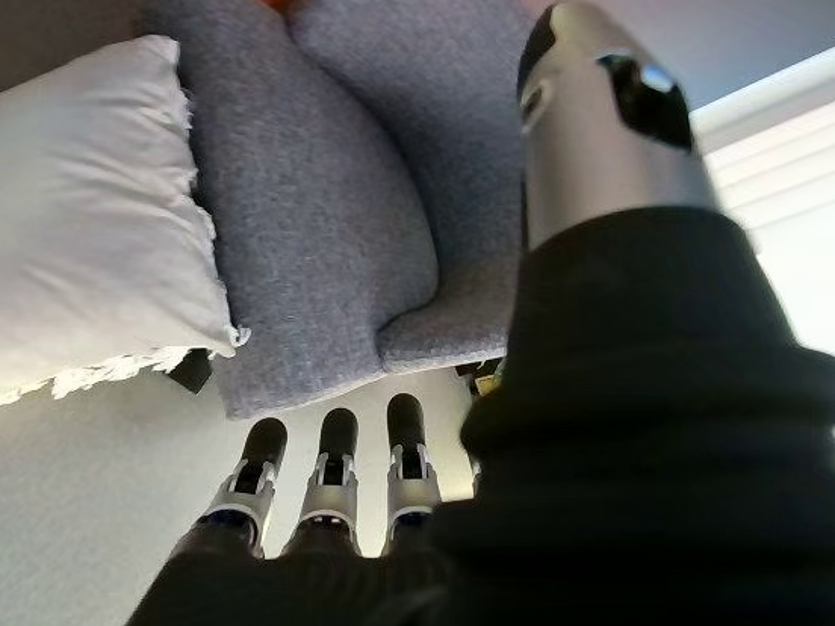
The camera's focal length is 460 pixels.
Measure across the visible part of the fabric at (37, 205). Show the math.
Physical size ≈ 34.5 cm
Opposite edges: (13, 90), (75, 387)
Apparent size = √((75 - 13)² + (387 - 90)²) = 303 px
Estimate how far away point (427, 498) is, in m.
0.103
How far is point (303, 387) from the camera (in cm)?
53.2
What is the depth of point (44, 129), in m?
0.492
